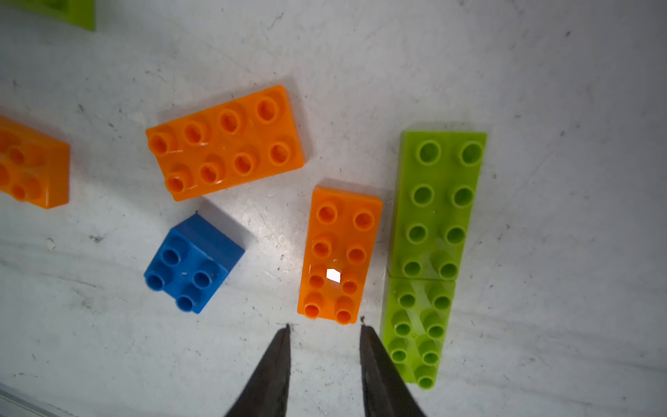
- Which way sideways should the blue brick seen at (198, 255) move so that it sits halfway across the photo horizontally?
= right
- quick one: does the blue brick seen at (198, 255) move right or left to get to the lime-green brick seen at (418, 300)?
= right
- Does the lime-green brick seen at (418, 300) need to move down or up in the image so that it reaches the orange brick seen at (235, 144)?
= up
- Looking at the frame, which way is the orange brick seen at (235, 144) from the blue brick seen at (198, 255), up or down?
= up
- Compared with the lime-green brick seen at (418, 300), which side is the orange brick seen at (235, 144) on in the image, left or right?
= left
